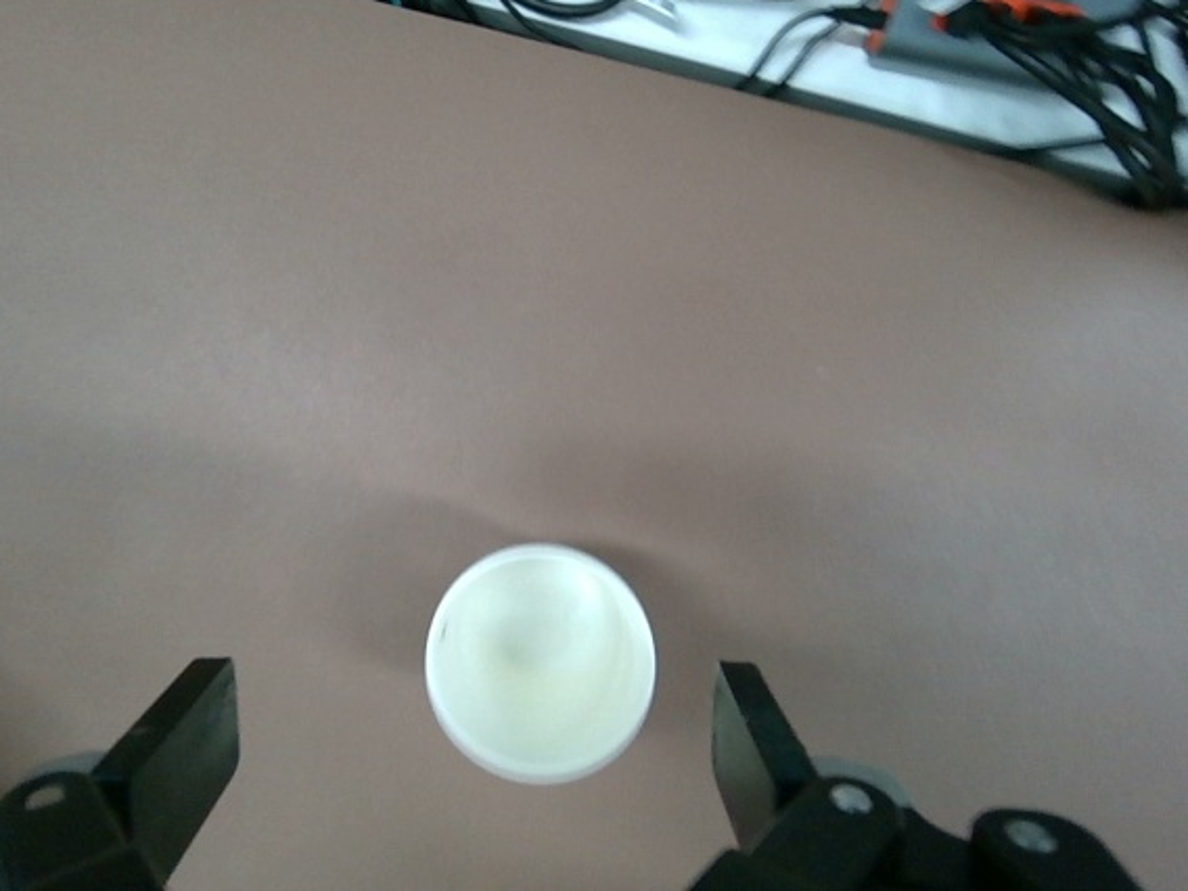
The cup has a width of 8 centimetres.
